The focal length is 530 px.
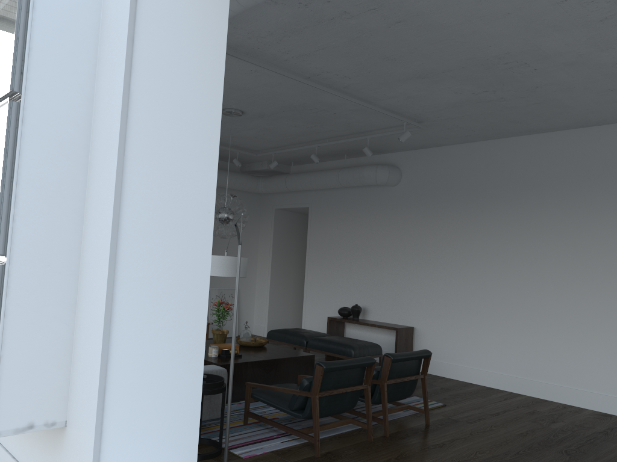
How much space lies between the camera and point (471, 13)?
3672 mm

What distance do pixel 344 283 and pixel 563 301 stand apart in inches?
136

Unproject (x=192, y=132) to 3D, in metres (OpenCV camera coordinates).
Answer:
(-0.39, -0.33, 1.81)

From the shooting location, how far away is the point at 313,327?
919cm

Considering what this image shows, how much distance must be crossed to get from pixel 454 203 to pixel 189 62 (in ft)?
20.1

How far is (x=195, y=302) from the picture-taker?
5.97 ft

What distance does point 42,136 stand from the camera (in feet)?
8.45

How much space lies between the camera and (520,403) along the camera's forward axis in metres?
6.06

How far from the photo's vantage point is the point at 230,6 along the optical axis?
9.57ft

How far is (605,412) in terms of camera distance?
19.2ft

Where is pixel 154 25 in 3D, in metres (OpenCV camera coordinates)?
(-0.49, -0.66, 1.72)

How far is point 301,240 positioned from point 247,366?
5.40 m

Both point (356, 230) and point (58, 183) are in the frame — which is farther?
point (356, 230)

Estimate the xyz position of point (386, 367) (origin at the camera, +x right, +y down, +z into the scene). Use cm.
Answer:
(68, 119, 464)

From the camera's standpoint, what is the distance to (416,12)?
3702 millimetres

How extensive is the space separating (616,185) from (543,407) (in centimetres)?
261

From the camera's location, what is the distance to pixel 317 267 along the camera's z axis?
9.23 m

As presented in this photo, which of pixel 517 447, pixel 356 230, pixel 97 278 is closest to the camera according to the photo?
pixel 97 278

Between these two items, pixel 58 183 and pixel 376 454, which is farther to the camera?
pixel 376 454

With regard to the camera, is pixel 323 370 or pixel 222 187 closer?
pixel 323 370

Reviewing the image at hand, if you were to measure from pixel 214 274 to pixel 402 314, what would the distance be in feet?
12.1

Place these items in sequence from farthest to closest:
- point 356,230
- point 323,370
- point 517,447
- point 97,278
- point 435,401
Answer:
point 356,230, point 435,401, point 517,447, point 323,370, point 97,278

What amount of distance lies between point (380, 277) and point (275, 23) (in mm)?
4990
